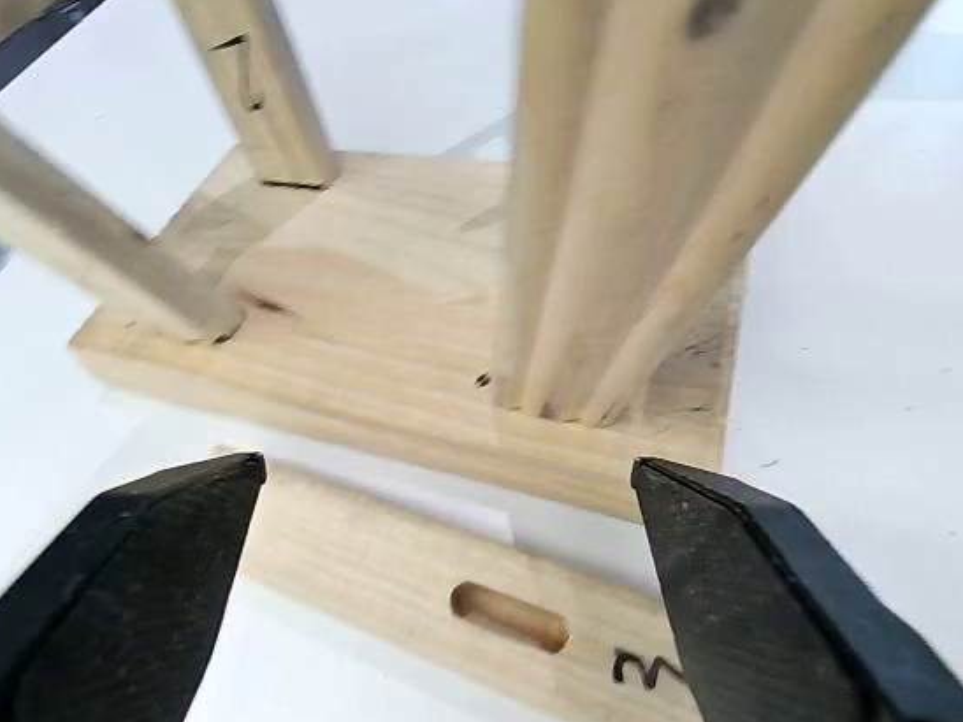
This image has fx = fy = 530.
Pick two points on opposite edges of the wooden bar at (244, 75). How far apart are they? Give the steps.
Physical size ≈ 3.1 cm
Opposite edges: (217, 88), (292, 54)
Apparent size = √((292 − 217)² + (88 − 54)²) = 82 px
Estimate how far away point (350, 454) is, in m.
0.190
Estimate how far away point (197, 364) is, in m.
0.191
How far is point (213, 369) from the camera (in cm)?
18.9
